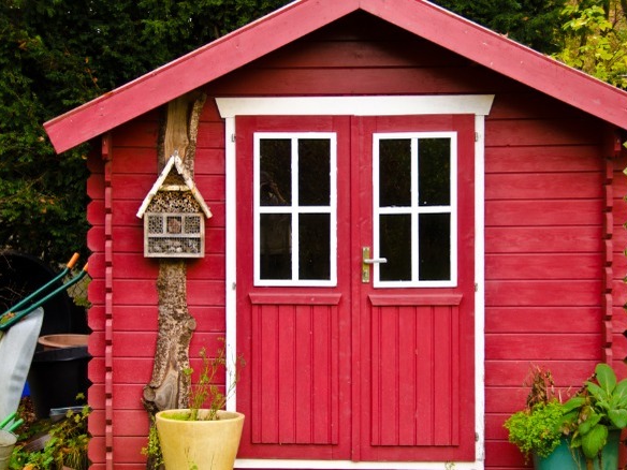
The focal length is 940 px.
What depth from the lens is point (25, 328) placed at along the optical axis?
6733 millimetres

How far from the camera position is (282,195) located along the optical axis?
6.04m

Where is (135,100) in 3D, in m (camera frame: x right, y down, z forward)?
(-1.07, -0.81, 5.71)

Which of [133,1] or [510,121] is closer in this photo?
[510,121]

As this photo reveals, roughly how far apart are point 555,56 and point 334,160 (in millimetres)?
4391

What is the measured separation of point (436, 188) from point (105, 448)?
8.92ft

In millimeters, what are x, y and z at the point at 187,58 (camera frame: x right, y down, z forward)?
(-758, -1061, 5685)

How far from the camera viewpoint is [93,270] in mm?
6137

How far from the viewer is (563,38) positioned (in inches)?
422

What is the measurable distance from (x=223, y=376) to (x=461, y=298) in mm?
1598

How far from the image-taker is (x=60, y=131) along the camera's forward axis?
5.67 metres

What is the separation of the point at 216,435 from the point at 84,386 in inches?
108

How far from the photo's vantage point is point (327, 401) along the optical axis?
238 inches

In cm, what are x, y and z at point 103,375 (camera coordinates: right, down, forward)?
(-137, 91, 617)

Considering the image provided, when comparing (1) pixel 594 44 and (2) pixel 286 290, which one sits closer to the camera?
(2) pixel 286 290

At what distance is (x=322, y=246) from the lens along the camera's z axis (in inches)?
237

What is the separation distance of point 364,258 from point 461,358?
2.92 ft

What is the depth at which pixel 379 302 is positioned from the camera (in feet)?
19.6

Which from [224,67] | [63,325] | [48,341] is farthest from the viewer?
[63,325]

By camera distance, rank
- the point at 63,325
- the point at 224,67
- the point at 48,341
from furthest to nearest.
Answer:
the point at 63,325 > the point at 48,341 > the point at 224,67

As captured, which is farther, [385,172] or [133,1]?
[133,1]

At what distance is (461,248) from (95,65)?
5.15 m

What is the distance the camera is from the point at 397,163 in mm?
6012
